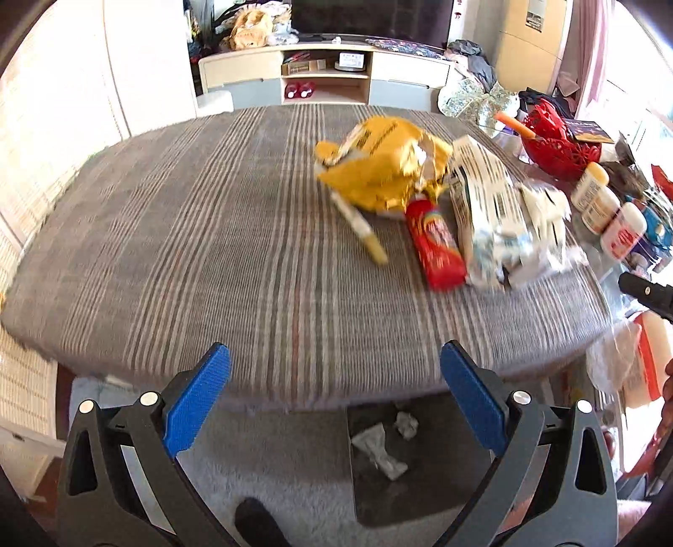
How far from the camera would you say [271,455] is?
419 mm

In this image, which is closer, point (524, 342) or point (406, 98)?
point (524, 342)

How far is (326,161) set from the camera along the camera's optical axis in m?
0.225

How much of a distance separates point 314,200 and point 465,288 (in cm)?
17.7

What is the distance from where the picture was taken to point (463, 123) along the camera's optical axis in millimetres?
469

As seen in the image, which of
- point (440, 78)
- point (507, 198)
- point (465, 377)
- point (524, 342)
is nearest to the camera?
point (465, 377)

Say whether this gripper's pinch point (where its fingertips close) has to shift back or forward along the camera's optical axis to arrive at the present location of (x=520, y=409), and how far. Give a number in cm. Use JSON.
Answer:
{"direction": "back", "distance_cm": 7.7}

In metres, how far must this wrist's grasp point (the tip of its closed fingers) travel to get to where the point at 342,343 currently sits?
0.054

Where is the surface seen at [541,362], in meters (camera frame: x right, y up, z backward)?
(0.194, -0.086, -0.178)

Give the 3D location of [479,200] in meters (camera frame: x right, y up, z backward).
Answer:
(0.140, 0.069, -0.219)

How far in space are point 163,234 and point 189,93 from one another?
3.368 ft

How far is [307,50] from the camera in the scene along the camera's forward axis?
109.9 centimetres

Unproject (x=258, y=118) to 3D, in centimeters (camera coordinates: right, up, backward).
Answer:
(-15.0, 29.5, -42.1)

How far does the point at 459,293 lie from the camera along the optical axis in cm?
21.0

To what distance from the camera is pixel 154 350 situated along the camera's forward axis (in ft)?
0.544

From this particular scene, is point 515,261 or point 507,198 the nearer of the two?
point 515,261

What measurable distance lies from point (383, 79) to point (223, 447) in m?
1.712

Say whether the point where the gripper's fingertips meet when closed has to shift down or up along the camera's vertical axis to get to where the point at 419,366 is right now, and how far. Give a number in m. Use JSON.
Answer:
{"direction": "down", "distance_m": 0.034}

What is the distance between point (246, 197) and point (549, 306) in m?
0.354

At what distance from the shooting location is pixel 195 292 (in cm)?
19.9

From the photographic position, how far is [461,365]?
0.085m

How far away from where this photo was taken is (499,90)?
3.846ft

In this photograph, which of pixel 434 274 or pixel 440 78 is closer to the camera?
pixel 434 274

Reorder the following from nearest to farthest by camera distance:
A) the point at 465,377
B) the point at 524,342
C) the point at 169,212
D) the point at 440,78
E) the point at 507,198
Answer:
the point at 465,377, the point at 524,342, the point at 507,198, the point at 169,212, the point at 440,78

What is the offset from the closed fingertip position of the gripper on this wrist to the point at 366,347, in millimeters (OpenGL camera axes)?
(22, -20, -50)

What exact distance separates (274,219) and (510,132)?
1.641m

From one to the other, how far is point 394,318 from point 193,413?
157mm
